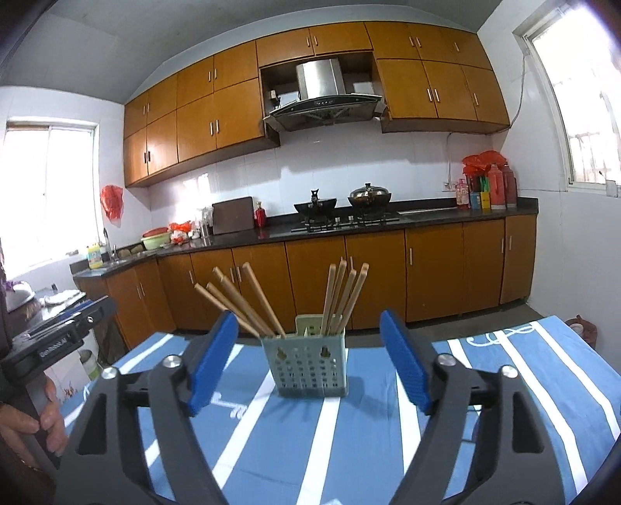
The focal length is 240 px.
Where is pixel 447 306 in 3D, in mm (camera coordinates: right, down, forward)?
(969, 372, 1444)

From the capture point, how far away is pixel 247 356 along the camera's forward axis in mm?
519

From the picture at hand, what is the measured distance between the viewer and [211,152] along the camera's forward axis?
1.657m

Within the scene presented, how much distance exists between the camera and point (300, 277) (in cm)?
154.2

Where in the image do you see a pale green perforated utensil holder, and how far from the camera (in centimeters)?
(310, 369), 35.7 centimeters

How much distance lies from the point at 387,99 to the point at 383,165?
0.580 metres

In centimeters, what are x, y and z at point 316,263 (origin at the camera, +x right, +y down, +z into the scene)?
(4.4, 6.3, 150.5)

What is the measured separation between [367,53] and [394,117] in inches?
23.89

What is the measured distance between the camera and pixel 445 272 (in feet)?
4.569

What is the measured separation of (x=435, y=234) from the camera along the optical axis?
4.431 feet

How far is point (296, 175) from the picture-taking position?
6.392ft

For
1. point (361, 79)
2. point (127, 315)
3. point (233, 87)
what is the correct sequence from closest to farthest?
1. point (127, 315)
2. point (233, 87)
3. point (361, 79)

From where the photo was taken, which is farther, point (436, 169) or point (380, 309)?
point (436, 169)

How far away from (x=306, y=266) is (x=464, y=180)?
152.2 cm

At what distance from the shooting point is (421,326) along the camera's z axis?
151.3 centimetres

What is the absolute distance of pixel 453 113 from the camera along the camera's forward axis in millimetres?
1304

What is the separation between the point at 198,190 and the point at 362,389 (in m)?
2.282
